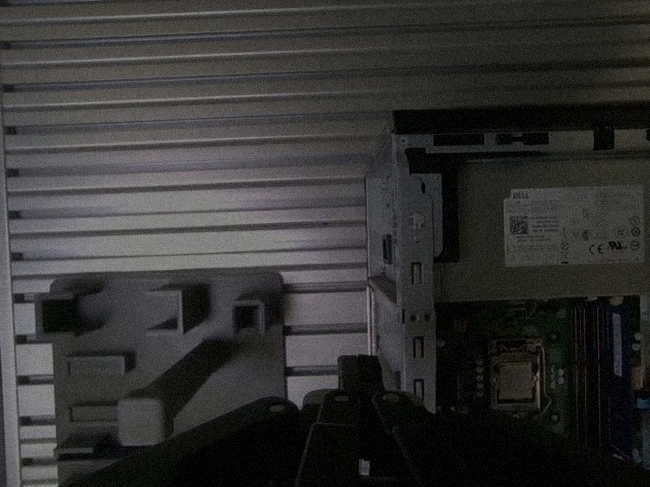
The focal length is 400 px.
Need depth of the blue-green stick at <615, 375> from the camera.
34.5 centimetres.
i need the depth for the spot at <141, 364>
37.2 centimetres.
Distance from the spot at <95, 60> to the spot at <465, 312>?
41.6 centimetres.
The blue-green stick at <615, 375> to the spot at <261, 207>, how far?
34.7 centimetres.
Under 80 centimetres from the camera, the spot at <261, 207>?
Yep.
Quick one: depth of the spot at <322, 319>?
37.7 centimetres.
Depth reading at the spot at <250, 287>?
37.4 centimetres.
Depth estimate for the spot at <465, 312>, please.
36.1 centimetres.
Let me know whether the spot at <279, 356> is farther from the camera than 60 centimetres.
Nope.
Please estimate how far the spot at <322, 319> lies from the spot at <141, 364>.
17.4 centimetres.
